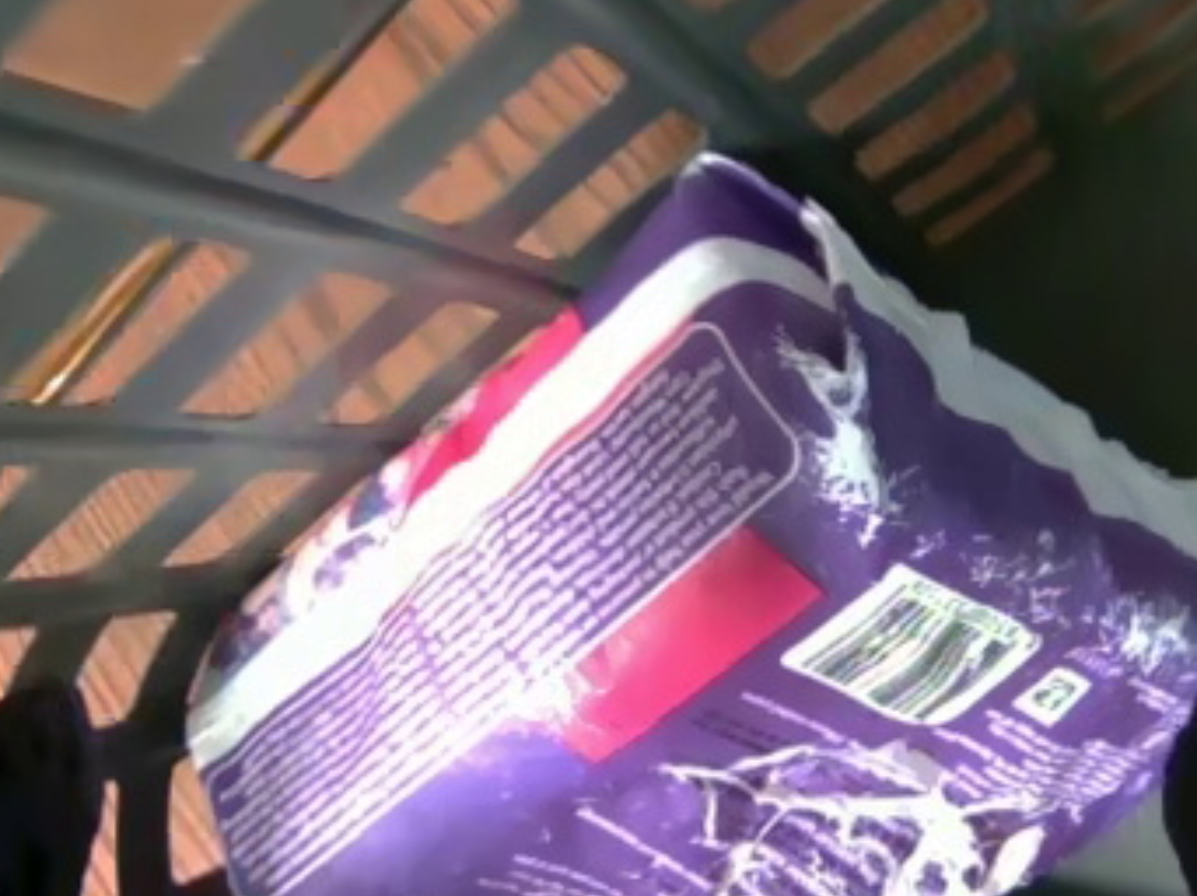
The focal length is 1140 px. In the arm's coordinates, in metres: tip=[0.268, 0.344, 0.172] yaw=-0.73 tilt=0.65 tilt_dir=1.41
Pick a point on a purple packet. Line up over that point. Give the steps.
Purple packet: at (691, 624)
Going straight down, the gripper lands at: (759, 658)
Error right in the image ≈ -0.008 m
Error up in the image ≈ 0.003 m
Image right, in the arm's axes = (cos(yaw), sin(yaw)) = (cos(-0.73), sin(-0.73)) = (0.745, -0.667)
Image up, in the arm's axes = (-sin(yaw), cos(yaw)) = (0.667, 0.745)
Move = error right * image right + error up * image up = -0.008 * (0.745, -0.667) + 0.003 * (0.667, 0.745) = (-0.004, 0.008) m
New position = tip + move = (0.268, 0.344) + (-0.004, 0.008) = (0.264, 0.352) m
Distance to move = sqrt((-0.004)^2 + 0.008^2) = 0.009 m
Lined up to begin with (within 0.02 m)? 0.009 < 0.02, so yes
